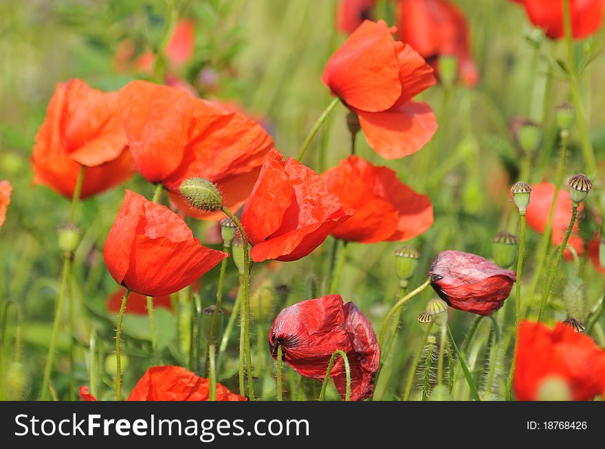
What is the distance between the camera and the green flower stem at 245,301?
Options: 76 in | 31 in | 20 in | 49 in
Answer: 20 in
